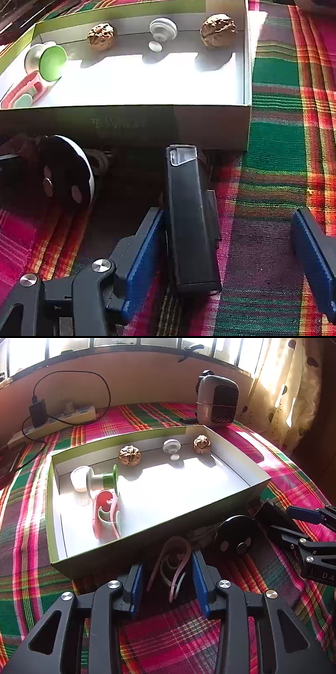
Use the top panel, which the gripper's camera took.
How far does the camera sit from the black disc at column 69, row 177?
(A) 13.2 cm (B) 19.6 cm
(A)
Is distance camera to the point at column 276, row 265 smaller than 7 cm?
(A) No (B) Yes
(A)
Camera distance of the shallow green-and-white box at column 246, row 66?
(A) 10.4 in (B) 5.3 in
(B)
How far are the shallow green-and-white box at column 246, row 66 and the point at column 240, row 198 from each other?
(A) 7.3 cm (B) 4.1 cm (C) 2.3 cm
(A)
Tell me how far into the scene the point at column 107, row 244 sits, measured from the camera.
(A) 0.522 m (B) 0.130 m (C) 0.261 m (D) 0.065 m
(B)
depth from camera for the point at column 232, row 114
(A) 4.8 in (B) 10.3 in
(A)
